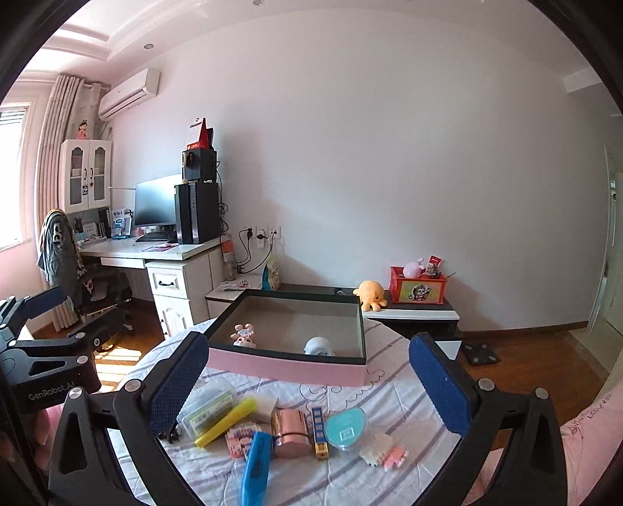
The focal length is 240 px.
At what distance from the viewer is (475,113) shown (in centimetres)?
109.6

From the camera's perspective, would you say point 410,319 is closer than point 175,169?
Yes

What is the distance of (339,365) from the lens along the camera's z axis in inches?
13.16

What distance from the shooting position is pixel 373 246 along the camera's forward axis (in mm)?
1471

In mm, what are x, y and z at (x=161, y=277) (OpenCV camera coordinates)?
(-809, 60, 1162)

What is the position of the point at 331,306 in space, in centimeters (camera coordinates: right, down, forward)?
(5.9, 9.2, 55.7)

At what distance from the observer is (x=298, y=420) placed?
24.3cm

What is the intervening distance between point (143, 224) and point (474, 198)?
7.856 ft

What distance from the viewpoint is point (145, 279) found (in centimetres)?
191.6

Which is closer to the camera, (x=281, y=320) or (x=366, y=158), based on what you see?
(x=281, y=320)

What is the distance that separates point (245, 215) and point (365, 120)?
1.003m

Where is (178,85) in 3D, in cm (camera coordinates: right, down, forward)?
(-107.6, -151.4, 135.7)

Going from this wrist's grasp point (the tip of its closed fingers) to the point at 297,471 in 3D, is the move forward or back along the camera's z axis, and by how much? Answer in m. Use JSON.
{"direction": "forward", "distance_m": 0.069}

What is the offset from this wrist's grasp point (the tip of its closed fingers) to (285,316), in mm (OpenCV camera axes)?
(-53, 81, 433)

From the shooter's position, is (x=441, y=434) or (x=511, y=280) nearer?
(x=441, y=434)

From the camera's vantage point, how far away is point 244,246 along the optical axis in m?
1.593

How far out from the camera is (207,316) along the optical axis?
135.3cm

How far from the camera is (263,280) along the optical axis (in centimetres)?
144.6

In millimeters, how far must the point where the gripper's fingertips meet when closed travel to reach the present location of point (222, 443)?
235

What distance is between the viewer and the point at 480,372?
114.7 centimetres

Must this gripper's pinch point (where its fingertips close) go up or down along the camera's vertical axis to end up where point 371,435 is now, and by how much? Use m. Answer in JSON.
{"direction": "down", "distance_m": 0.174}

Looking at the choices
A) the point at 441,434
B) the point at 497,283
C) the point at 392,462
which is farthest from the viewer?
the point at 497,283

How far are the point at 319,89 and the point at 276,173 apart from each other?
0.652 meters

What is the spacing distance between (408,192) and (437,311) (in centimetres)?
73.7

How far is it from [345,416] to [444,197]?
148.4cm

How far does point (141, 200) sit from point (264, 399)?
6.046 ft

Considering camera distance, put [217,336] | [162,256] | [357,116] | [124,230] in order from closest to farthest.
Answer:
1. [217,336]
2. [162,256]
3. [357,116]
4. [124,230]
